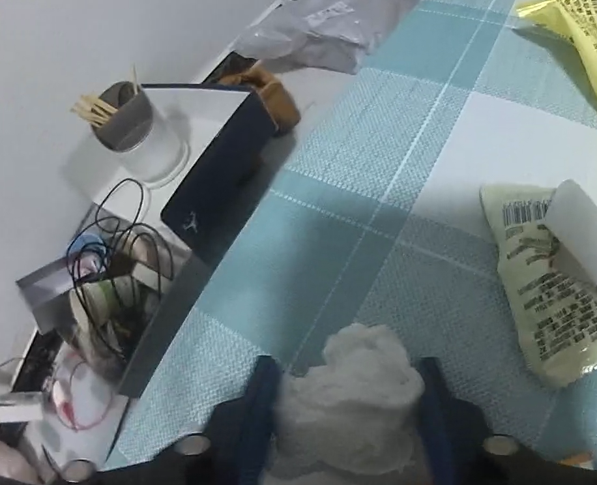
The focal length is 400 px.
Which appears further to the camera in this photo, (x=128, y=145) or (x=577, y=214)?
(x=128, y=145)

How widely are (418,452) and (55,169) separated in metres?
0.809

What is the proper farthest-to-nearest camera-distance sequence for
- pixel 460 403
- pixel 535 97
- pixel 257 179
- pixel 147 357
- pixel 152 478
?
pixel 257 179
pixel 147 357
pixel 535 97
pixel 460 403
pixel 152 478

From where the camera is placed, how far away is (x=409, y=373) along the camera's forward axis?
0.334 ft

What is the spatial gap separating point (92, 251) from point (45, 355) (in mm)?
291

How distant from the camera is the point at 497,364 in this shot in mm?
111

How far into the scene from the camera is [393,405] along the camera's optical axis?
9.4cm

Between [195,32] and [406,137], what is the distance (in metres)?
0.841

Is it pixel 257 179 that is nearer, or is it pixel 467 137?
pixel 467 137

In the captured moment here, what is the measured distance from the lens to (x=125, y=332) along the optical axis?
0.589m

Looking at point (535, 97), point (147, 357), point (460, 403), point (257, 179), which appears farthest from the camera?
point (257, 179)

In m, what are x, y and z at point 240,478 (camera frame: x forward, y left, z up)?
(0.071, 0.013, -0.047)

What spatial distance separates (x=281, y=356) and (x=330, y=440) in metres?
0.047

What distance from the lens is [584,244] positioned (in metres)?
0.098

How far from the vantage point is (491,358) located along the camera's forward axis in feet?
0.369

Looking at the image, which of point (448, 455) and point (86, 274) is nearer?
point (448, 455)

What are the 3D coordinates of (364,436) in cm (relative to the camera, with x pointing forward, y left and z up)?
(9.4, -1.6, -5.0)

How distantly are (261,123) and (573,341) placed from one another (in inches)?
22.57

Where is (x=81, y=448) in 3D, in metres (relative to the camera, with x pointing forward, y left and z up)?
(0.616, 0.428, -0.379)

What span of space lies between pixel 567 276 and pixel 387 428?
0.069 meters

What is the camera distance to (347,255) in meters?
0.147

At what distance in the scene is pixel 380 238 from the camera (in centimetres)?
14.5

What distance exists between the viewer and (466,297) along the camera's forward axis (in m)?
0.124
